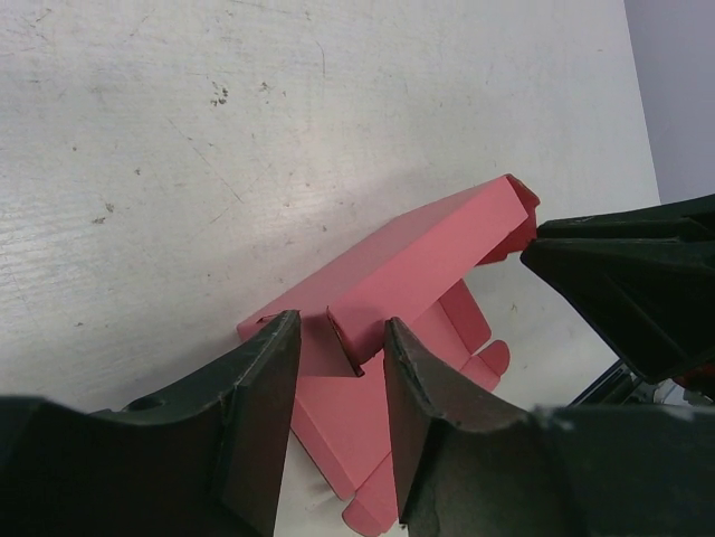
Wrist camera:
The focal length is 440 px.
- 3D dist point 415,286 to point 229,290: 89 millimeters
- point 336,171 distance from viewpoint: 249 millimeters
- point 229,290 distance to camera: 202 millimeters
- more distant of point 444,517 / point 172,308: point 172,308
